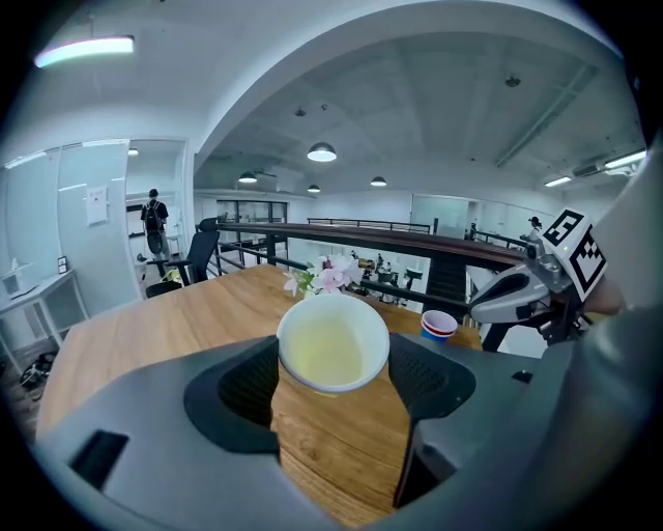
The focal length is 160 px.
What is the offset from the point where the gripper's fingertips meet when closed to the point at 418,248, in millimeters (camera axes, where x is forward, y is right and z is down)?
(395, 293, -102)

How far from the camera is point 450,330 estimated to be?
268 millimetres

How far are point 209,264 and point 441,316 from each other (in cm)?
300.1

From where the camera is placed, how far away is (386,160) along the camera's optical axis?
4.551 m

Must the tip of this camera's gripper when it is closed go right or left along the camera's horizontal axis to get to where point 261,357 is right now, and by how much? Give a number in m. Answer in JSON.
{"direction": "left", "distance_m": 0.043}

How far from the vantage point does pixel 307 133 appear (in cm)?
329.6

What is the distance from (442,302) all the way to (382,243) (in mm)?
325

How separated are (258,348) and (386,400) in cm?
27.0

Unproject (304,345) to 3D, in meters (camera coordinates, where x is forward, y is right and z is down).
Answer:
(0.098, -0.019, 0.057)

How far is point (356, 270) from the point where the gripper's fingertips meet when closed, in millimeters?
294

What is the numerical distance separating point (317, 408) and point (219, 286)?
593 millimetres

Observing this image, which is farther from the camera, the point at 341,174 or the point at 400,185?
the point at 341,174

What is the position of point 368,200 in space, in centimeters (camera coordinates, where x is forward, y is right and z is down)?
(566.3, 139.5, -236.0)

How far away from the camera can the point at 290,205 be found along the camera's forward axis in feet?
21.598

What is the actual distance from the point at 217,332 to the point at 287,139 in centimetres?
479.5

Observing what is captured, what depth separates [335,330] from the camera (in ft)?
0.345

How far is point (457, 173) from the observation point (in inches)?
141.64

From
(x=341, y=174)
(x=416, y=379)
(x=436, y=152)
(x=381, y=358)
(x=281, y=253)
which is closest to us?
(x=416, y=379)

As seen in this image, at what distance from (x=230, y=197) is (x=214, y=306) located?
565.4 cm

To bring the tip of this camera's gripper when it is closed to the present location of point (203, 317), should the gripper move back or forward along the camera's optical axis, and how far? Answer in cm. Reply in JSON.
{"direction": "forward", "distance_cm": 26.6}

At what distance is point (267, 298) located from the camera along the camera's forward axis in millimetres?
520

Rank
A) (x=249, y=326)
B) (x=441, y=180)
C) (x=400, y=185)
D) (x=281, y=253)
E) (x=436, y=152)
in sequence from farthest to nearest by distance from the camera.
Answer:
1. (x=281, y=253)
2. (x=400, y=185)
3. (x=441, y=180)
4. (x=436, y=152)
5. (x=249, y=326)

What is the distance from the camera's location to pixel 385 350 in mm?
86

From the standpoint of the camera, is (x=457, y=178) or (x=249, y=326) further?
(x=457, y=178)

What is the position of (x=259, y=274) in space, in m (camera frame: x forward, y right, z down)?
(0.721, -0.351, 0.058)

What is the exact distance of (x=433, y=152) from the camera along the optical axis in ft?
11.883

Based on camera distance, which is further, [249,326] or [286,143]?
[286,143]
